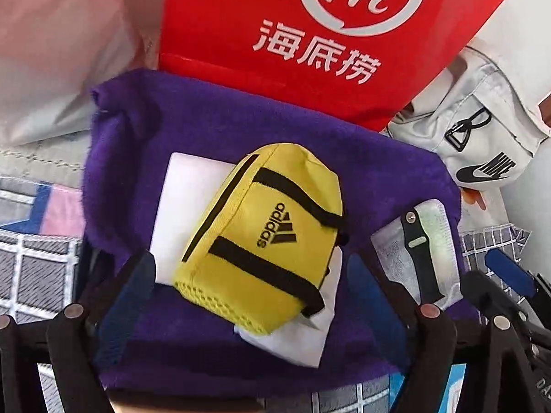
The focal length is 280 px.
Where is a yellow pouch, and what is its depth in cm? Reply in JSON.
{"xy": [257, 255], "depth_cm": 13.4}
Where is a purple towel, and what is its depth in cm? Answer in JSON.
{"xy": [183, 350], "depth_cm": 14.5}
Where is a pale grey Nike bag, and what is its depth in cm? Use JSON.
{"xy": [486, 135], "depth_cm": 24.4}
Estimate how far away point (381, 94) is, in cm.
21.8
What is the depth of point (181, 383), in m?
0.115
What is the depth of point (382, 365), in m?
0.151
